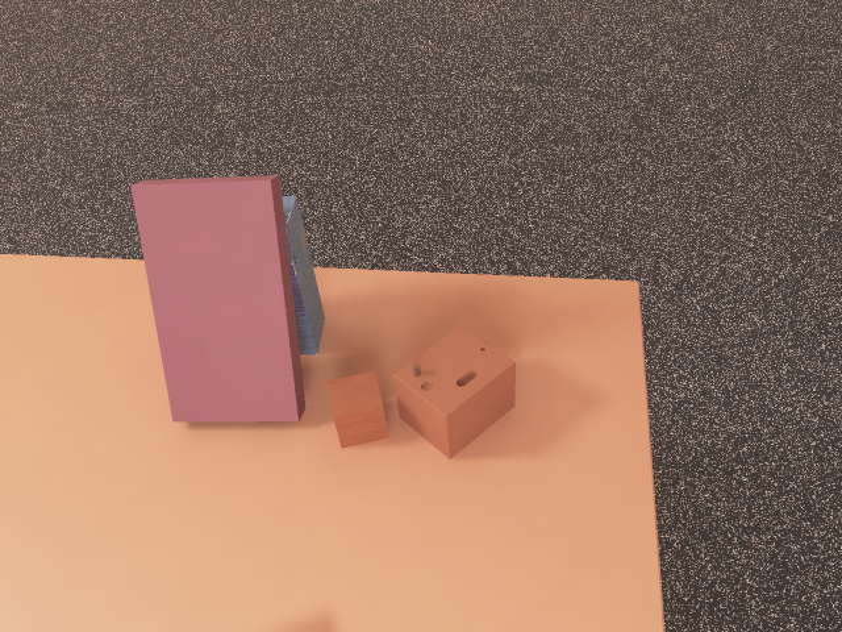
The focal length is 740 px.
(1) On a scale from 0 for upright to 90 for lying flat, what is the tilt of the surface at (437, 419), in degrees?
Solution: 1 degree
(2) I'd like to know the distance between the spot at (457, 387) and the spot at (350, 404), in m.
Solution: 0.11 m
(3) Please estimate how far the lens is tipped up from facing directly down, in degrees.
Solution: 47 degrees
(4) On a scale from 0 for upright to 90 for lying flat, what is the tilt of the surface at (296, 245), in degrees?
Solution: 1 degree
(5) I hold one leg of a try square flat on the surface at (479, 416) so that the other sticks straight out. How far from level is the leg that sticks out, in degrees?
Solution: 0 degrees
